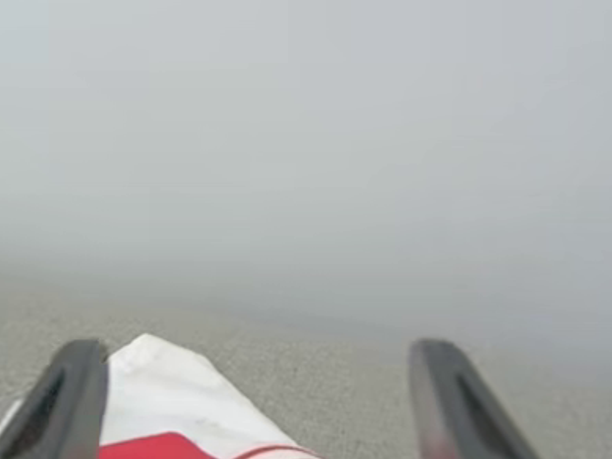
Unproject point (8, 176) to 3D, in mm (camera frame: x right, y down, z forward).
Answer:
(-235, -42, 599)

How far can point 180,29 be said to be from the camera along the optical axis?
1.629ft

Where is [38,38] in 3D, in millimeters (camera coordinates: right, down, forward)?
(-183, -130, 527)

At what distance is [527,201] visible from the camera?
0.492m

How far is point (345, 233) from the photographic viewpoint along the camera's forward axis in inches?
21.21

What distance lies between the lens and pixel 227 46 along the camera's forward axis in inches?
19.46

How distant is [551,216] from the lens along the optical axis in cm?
49.3

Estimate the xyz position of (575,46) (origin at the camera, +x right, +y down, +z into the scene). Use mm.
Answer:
(145, -98, 441)

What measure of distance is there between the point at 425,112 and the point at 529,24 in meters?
0.075

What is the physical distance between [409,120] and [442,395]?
0.401 meters

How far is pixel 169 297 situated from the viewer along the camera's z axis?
2.016ft

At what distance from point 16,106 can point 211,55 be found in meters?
0.165

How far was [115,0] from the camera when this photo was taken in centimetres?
49.9

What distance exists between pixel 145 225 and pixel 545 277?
0.290 meters

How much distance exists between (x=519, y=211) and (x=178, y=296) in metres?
0.269

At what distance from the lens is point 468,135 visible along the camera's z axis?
481 mm

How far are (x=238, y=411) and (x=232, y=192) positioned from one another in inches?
9.44

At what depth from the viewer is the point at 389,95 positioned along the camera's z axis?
0.483 m
